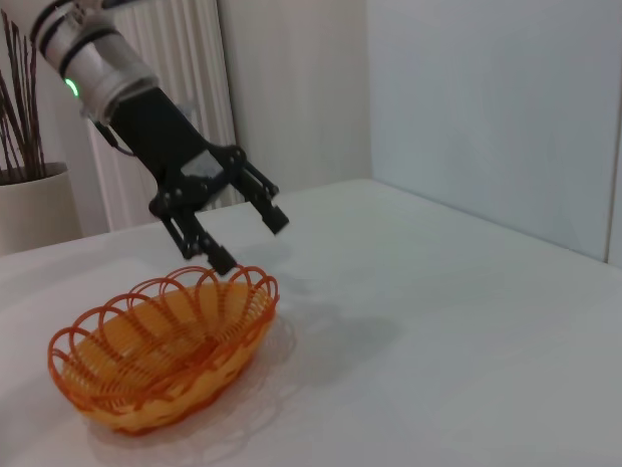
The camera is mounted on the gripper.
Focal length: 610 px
the spot at (x=19, y=354) camera distance	503 millimeters
foreground pick, the spot at (x=36, y=368) vs the spot at (x=441, y=398)	the spot at (x=441, y=398)
line length the spot at (x=337, y=386) to the spot at (x=441, y=398)	71 millimeters
depth of the spot at (x=360, y=446)	358 millimeters
sensor-to-spot at (x=395, y=193) distance	840 millimeters
depth of the spot at (x=323, y=450)	359 millimeters
the spot at (x=337, y=386) camera range	418 millimeters
